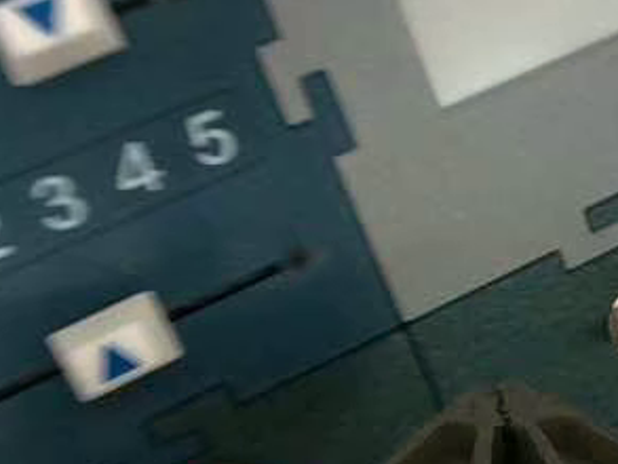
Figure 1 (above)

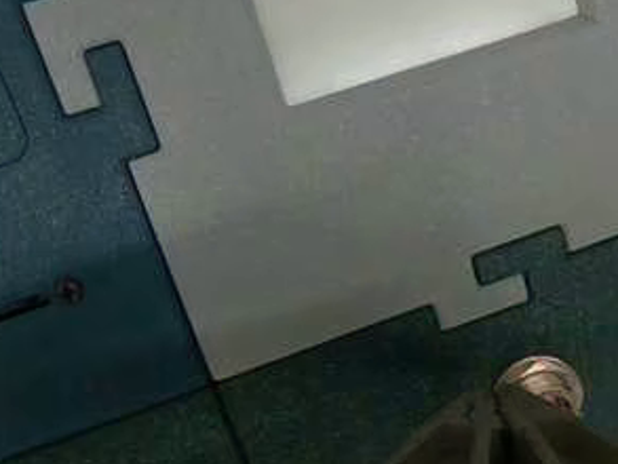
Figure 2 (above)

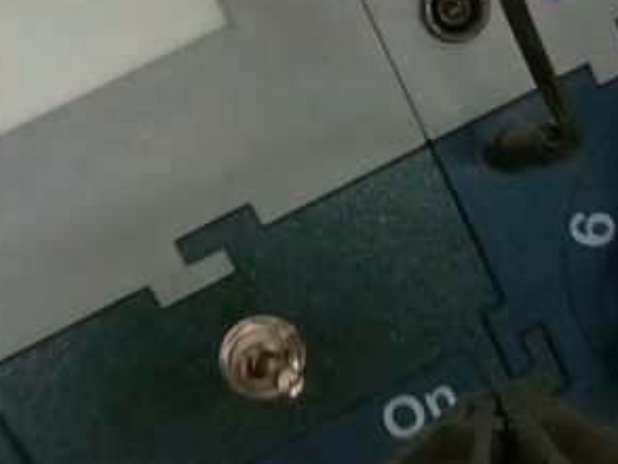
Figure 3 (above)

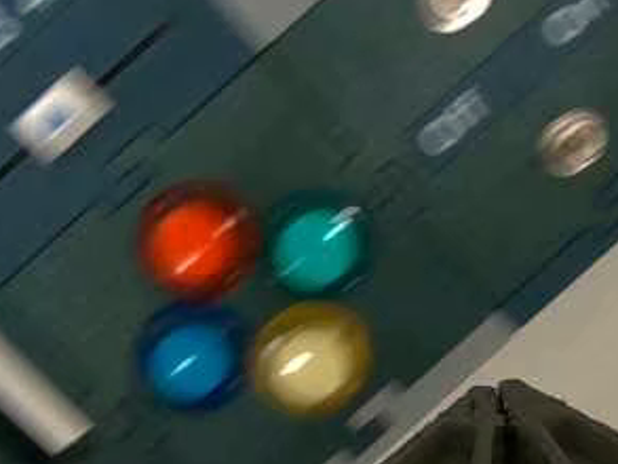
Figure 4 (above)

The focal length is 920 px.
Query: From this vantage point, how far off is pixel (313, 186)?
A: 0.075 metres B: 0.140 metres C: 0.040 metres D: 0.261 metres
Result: D
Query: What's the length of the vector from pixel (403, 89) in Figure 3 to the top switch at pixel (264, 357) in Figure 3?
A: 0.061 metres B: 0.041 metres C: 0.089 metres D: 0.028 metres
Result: A
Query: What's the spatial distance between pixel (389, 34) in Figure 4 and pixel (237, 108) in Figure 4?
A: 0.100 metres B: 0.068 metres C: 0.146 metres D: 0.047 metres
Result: D
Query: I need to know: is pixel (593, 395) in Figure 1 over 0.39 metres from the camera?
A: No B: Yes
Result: A
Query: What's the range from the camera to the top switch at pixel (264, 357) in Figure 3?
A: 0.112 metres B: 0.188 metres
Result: B
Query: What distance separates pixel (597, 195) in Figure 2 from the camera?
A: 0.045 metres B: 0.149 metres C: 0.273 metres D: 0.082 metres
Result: B
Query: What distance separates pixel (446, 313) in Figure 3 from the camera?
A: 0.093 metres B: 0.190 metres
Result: B
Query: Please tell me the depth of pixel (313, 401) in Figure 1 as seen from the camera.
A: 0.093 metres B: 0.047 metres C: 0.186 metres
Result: C
